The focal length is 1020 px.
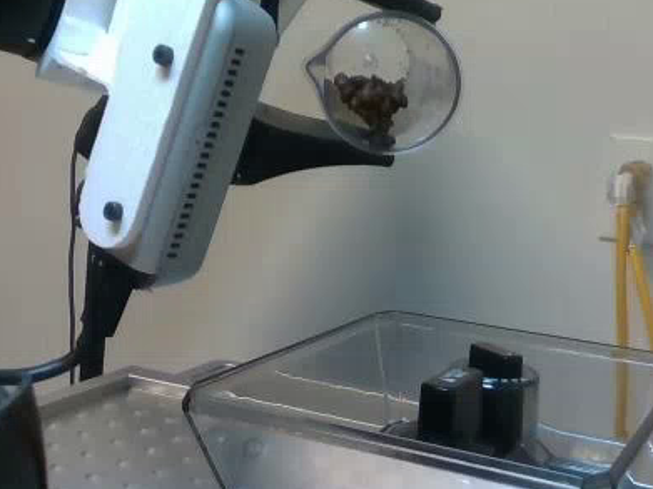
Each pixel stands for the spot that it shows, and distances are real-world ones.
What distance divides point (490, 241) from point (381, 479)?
95.2 cm

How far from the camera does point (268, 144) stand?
0.362 metres

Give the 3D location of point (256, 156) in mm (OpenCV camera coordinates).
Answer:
(-25, -32, 363)

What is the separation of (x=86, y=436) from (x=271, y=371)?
0.412 feet

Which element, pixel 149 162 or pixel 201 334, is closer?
pixel 149 162

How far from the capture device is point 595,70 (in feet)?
3.750

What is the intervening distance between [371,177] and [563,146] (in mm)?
256

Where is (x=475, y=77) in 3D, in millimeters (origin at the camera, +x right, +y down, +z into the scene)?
(179, -201, 1215)

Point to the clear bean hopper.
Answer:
(309, 449)

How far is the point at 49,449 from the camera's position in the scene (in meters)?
0.423

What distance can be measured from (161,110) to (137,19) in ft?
0.100

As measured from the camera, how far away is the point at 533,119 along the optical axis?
1185 millimetres

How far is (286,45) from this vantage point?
130.8 cm

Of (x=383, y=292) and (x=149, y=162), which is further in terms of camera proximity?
(x=383, y=292)

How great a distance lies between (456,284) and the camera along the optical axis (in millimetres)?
1254

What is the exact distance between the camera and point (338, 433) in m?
0.301

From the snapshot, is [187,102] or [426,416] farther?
[426,416]

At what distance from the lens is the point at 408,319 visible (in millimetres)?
453
